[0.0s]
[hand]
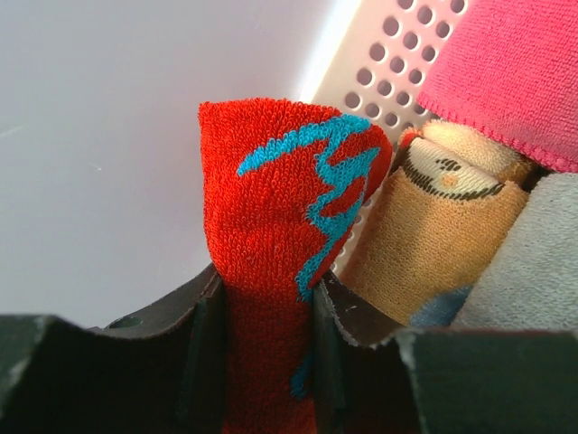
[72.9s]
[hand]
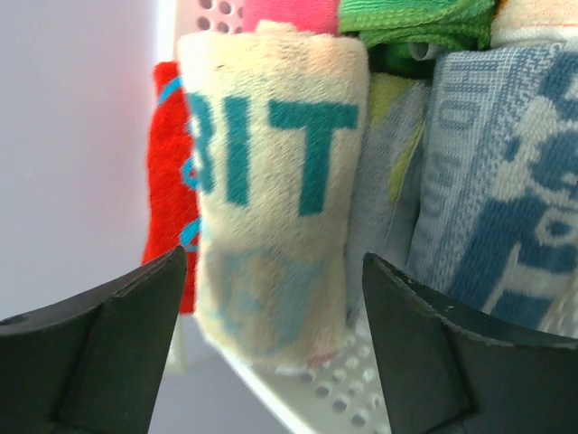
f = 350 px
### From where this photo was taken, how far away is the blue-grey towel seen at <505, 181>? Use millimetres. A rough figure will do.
112 millimeters

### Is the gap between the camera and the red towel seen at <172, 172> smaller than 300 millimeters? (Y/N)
Y

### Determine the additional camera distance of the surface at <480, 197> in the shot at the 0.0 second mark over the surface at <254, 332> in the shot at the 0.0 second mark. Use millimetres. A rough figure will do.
20 millimeters

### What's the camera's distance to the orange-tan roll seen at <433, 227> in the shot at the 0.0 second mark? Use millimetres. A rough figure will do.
134 millimeters

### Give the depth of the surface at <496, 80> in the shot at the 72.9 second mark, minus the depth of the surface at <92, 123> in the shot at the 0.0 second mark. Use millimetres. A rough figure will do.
-27 millimeters

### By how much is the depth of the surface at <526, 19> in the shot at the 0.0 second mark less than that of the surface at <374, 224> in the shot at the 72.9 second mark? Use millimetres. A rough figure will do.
47 millimeters

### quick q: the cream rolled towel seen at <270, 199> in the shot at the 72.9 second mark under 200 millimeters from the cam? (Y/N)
Y

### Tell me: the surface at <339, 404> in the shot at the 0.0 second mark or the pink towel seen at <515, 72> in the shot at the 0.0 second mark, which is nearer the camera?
the surface at <339, 404> in the shot at the 0.0 second mark

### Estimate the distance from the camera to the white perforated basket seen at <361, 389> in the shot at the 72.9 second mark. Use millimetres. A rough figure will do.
174 millimeters

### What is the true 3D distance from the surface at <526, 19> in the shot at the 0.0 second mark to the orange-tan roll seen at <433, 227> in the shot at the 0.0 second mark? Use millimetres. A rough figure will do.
76 millimeters

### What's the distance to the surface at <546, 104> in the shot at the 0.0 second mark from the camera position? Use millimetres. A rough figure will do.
112 millimeters

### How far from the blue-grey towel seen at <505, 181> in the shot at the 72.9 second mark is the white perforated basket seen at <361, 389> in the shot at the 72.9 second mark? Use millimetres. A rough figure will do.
119 millimeters

